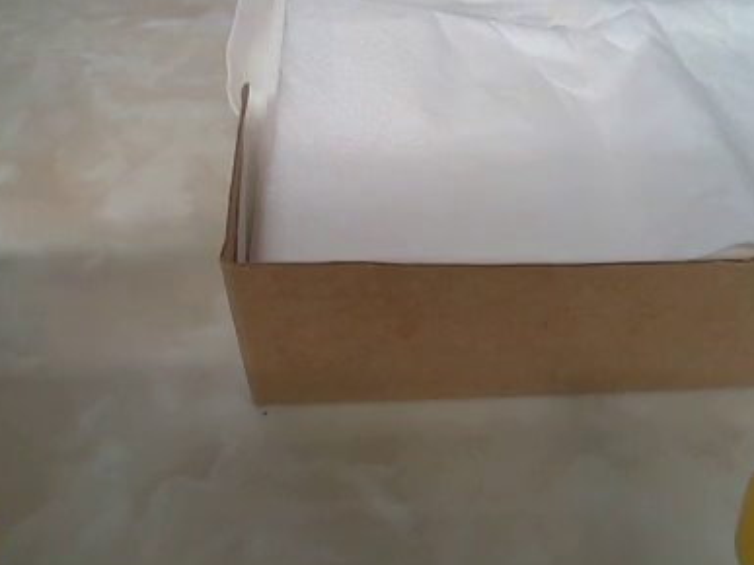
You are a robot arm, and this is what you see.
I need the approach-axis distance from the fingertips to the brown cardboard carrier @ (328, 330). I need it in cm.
6.9 cm
